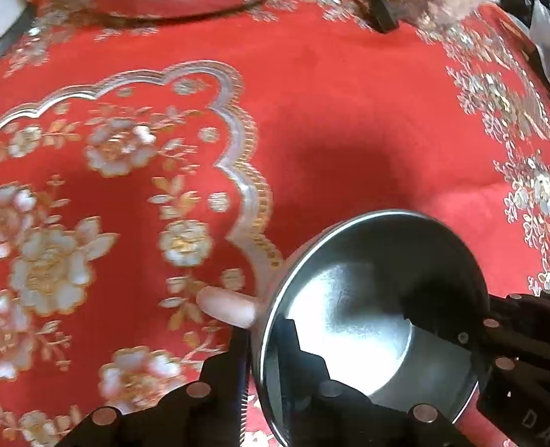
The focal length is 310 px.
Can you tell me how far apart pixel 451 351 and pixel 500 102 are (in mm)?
290

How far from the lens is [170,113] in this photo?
0.614 ft

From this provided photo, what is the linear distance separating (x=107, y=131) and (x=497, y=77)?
41.0 centimetres

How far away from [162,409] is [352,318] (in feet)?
0.311

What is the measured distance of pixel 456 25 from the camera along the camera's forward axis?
295 millimetres

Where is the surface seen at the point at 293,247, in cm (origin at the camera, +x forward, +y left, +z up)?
(17.1, -1.0, -1.3)

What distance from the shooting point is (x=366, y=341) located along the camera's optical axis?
13.4 centimetres

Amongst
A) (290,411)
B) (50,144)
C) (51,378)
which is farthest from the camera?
(50,144)

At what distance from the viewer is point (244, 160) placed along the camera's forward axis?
0.183 m

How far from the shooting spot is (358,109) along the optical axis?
8.24 inches

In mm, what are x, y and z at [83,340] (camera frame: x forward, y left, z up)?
(137, 105, -62)

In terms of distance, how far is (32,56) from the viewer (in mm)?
193

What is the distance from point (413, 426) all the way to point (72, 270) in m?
0.177

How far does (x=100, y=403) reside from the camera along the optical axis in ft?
0.420

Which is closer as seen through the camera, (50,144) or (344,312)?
(344,312)

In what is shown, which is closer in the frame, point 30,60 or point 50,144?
point 50,144

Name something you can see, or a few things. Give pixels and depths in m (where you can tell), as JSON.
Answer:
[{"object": "red flowered tablecloth", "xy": [353, 122], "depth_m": 0.205}, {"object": "steel bowl", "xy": [358, 317], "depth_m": 0.135}, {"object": "black cable", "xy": [378, 7]}]

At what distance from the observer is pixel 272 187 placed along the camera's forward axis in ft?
0.590
